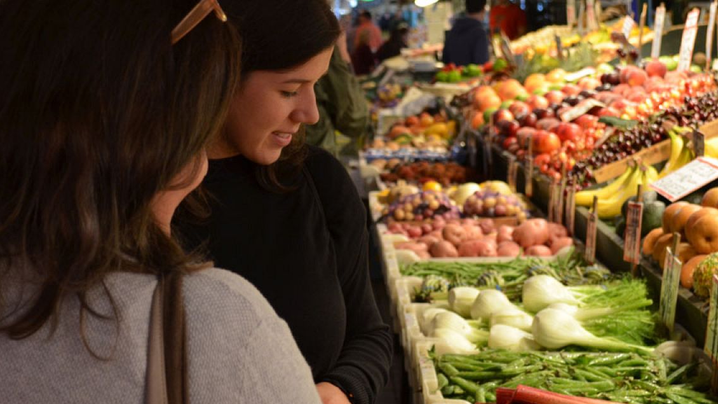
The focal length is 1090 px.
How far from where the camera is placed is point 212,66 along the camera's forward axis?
3.74 feet

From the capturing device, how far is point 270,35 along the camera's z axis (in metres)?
1.87

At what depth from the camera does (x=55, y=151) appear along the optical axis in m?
1.07

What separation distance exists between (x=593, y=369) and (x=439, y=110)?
8082 mm

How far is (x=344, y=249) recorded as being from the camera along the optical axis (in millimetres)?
2121

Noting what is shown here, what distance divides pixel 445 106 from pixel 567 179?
5.13m

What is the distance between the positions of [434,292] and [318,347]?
256cm

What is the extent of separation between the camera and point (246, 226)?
205 centimetres

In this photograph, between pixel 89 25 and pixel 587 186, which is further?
pixel 587 186

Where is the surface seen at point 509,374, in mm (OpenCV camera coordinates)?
(465, 533, 3395)

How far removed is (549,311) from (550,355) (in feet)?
1.01

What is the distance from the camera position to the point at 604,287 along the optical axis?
408 centimetres

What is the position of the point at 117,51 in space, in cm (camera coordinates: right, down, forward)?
(-24, -15, 109)

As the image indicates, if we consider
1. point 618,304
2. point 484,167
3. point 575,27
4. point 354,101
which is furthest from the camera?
point 575,27

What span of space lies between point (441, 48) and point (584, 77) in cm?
982

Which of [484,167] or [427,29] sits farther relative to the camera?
[427,29]

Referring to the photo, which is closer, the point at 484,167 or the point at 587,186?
the point at 587,186

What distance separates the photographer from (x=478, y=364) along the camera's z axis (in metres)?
3.46

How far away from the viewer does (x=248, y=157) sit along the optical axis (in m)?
2.01

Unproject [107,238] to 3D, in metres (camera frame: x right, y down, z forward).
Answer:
(-0.25, 0.04, 1.06)

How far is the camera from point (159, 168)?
1.11m

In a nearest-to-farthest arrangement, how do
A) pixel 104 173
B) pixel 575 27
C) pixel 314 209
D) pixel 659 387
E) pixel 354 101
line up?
pixel 104 173 → pixel 314 209 → pixel 659 387 → pixel 354 101 → pixel 575 27

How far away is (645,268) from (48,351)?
3271 mm
